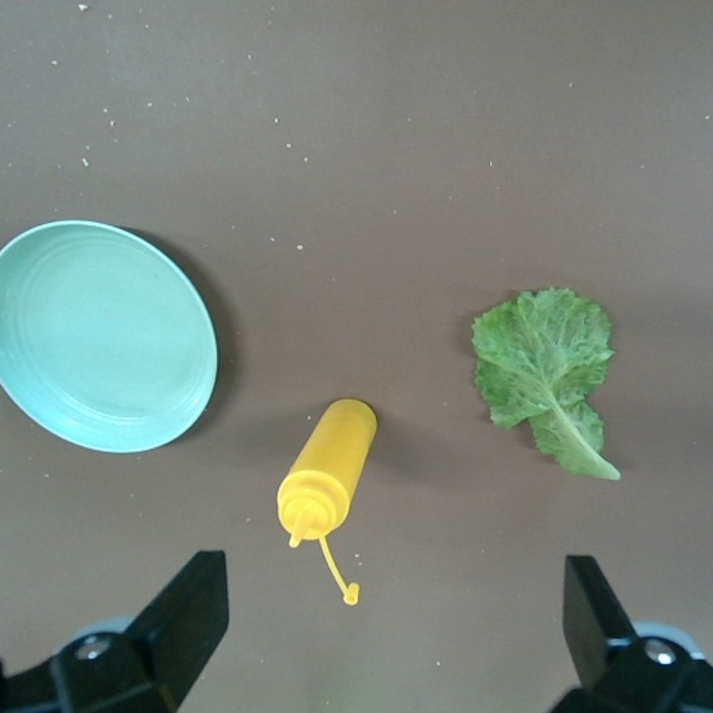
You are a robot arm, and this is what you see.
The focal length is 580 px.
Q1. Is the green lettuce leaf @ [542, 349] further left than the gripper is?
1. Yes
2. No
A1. 2

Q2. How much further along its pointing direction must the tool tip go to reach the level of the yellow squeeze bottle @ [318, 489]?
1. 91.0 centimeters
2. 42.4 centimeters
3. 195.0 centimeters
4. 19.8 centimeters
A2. 4

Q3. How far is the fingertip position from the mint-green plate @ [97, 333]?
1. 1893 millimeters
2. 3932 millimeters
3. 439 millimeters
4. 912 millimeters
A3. 3

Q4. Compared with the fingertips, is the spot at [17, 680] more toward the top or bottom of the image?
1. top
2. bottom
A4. 2

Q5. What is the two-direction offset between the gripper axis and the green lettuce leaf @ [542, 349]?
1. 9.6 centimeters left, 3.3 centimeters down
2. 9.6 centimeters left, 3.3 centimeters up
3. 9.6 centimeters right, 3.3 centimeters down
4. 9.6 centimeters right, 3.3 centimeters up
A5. 4

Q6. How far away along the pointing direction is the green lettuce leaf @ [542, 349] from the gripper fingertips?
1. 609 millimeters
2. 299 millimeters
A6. 2

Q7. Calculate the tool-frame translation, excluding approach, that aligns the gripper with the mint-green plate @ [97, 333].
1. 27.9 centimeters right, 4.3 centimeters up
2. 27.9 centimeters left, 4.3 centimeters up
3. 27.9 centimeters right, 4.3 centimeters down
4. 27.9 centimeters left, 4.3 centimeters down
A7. 2

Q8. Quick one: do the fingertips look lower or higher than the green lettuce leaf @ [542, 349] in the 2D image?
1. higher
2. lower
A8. 2

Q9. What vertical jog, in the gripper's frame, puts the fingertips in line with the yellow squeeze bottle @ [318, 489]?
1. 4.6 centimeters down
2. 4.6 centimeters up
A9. 1

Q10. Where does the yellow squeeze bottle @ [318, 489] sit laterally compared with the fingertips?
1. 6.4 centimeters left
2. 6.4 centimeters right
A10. 1

